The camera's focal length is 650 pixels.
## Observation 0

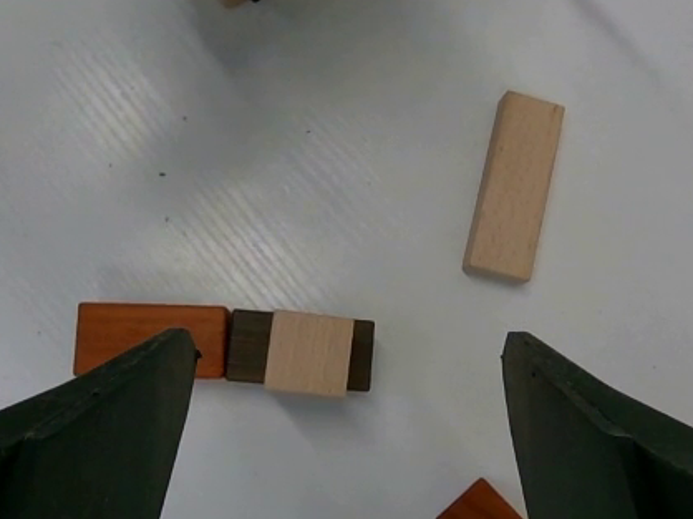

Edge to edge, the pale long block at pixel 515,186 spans 3.2 centimeters.
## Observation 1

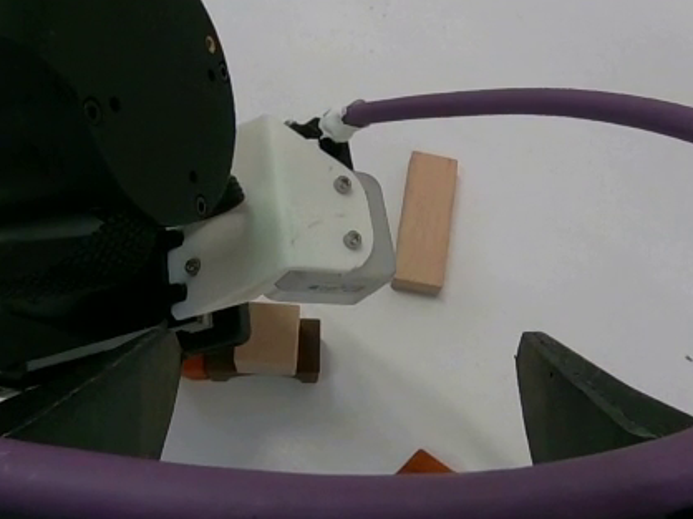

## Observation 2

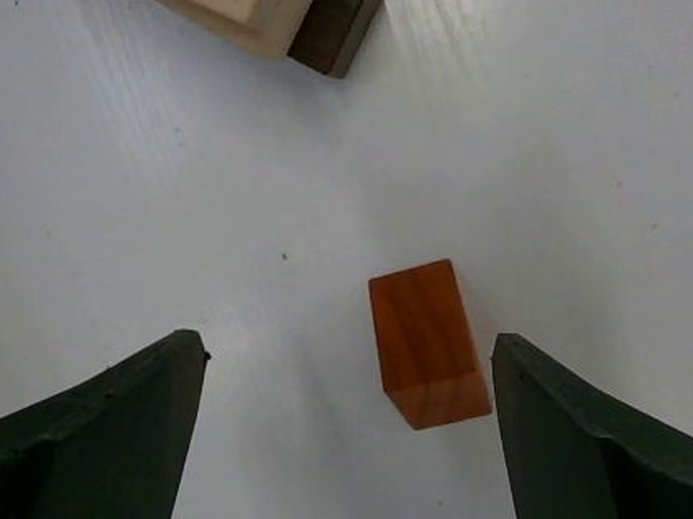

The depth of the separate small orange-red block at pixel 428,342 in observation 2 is 20.6 centimeters.
